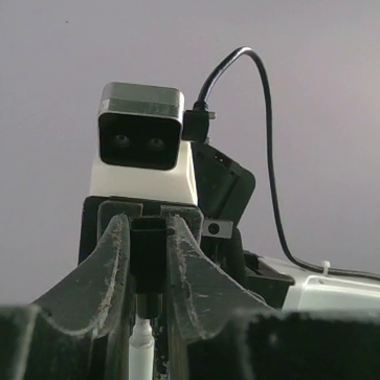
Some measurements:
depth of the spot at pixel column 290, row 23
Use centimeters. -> 77 centimeters
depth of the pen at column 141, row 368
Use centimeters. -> 16 centimeters
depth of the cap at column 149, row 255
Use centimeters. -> 13 centimeters
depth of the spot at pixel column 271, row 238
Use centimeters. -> 75 centimeters
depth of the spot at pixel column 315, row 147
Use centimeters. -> 76 centimeters
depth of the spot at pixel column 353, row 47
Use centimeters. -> 76 centimeters
